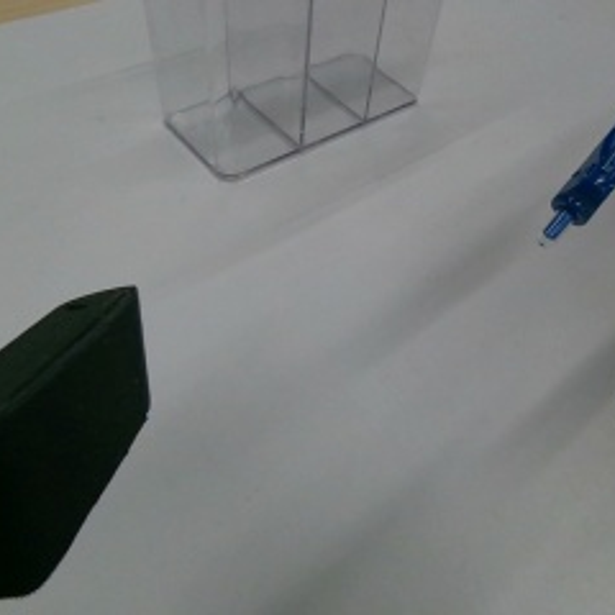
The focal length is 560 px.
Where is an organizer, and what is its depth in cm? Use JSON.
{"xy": [285, 70], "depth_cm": 22.9}
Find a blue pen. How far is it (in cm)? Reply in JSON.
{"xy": [613, 160], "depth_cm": 15.2}
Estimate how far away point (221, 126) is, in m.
0.230
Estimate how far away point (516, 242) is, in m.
0.248
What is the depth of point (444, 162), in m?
0.277
